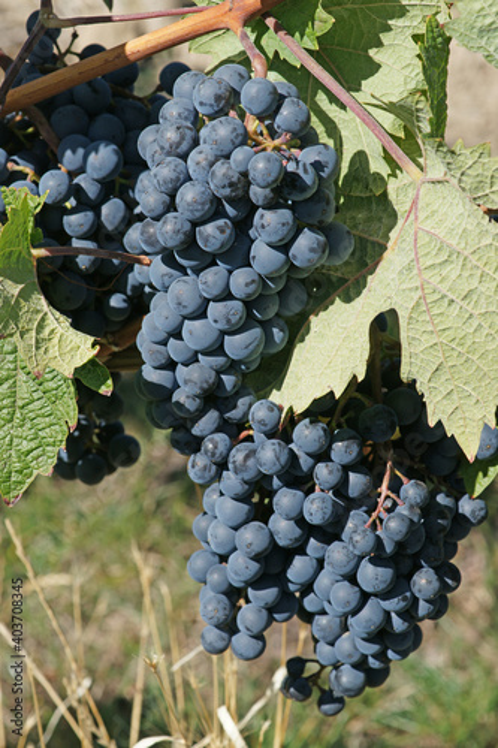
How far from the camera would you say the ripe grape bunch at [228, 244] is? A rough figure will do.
Around 43 centimeters.
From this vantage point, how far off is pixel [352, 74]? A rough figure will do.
Around 48 centimeters.
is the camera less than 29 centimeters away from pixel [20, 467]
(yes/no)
No.
